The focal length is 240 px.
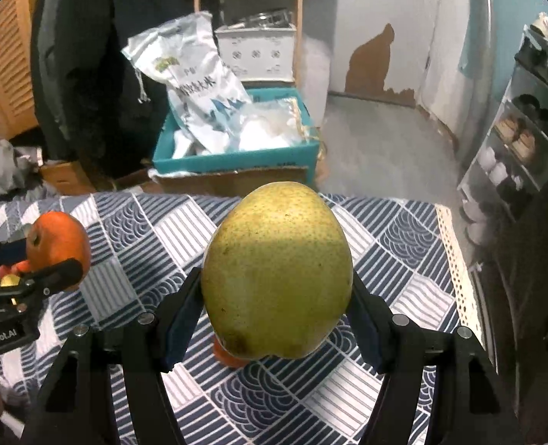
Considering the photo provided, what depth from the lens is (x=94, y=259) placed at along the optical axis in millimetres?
273

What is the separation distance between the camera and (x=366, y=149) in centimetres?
104.8

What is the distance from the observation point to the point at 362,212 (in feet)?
1.052

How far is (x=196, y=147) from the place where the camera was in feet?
1.685

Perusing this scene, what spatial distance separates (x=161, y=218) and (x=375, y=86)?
1.602 m

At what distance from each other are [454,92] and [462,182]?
2.236ft

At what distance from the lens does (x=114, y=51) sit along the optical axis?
0.358 meters

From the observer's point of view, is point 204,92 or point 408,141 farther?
point 408,141

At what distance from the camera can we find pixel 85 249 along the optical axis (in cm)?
13.5

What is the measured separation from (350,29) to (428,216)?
1.353 metres

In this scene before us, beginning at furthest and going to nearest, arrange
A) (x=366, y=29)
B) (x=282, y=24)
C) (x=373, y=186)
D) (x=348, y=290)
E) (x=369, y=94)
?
(x=369, y=94) > (x=366, y=29) > (x=373, y=186) > (x=282, y=24) > (x=348, y=290)

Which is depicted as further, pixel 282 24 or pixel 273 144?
pixel 282 24

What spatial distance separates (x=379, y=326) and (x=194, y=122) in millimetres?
529

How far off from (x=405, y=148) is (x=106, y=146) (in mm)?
1297

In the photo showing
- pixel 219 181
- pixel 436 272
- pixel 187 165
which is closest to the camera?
pixel 436 272

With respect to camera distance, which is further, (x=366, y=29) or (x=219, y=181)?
(x=366, y=29)

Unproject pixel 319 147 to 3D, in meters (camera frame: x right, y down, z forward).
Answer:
(0.094, -0.152, 0.465)

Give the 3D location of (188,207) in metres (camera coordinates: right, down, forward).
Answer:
(-0.121, -0.021, 0.324)

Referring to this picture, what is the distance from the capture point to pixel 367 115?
126.0cm

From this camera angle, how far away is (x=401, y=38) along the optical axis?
39.40 inches

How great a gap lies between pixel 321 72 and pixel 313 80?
0.052m

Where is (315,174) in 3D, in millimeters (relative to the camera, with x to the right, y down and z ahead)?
(96, -110, 532)

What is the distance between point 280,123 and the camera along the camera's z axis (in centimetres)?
47.4
